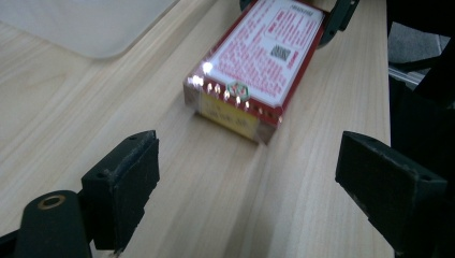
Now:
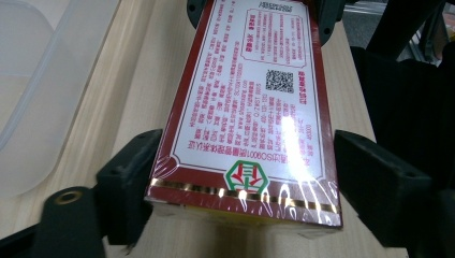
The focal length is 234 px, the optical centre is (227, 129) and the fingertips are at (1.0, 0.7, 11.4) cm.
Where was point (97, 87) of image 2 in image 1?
[170, 18]
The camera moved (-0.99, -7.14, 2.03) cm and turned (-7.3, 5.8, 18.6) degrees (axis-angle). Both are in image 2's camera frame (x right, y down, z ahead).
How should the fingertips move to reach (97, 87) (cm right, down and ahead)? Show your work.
In image 1: (170, 18)
Lens distortion: small
Without the rotation = (170, 18) rotated by (7.3, -5.8, -18.6) degrees = (98, 6)
Parallax in y = 6 - 87 = -81 px
Pixels from centre = 6 - 129 = -123 px
Depth = (focal length × move down - pixels from centre × move ahead) / parallax = (234 × (-7.14) - (-123) × 2.03) / (-81) = (-1670.76 - (-249.69)) / (-81) = -1421.07 / (-81) = 17.5 cm
Right of the camera ≈ -9.9 cm
Down from the camera ≈ -3.1 cm
From the fingertips = (right, down, depth) - fingertips = (-9.9, -3.1, 17.5) - (1.0, 0.7, 11.4) = (-10.9, -3.8, 6.1) cm
Between the fingers? no
